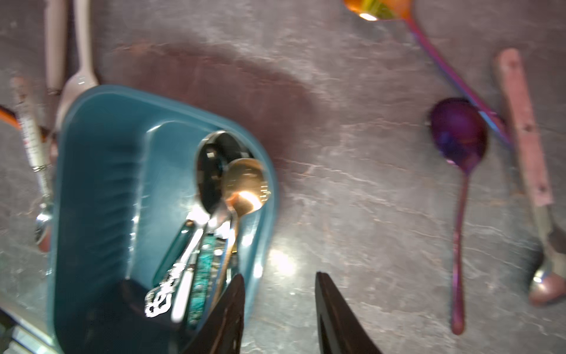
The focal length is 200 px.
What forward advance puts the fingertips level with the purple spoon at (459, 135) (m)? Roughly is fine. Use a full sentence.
The forward distance from the fingertips along the approach axis to the purple spoon at (459, 135) is 0.09 metres.

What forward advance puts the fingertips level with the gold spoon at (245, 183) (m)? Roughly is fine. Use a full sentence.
The forward distance from the fingertips along the approach axis to the gold spoon at (245, 183) is 0.07 metres.

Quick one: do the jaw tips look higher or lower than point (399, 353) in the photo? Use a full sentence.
The jaw tips are higher in the photo.

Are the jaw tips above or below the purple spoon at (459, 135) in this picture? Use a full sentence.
In the picture, the jaw tips are below the purple spoon at (459, 135).

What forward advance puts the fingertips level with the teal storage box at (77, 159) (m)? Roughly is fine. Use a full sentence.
The forward distance from the fingertips along the approach axis to the teal storage box at (77, 159) is 0.08 metres.

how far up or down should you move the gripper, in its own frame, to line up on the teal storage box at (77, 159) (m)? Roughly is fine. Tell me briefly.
Move 0.03 metres up.

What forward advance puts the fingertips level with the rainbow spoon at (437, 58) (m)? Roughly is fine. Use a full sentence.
The forward distance from the fingertips along the approach axis to the rainbow spoon at (437, 58) is 0.12 metres.

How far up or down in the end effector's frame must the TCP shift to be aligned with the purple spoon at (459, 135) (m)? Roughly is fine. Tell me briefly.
It's 0.04 metres up.

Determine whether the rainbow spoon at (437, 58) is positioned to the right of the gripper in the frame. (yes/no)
Yes.

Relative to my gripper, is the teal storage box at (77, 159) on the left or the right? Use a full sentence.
For alignment with the teal storage box at (77, 159), the direction of travel is left.

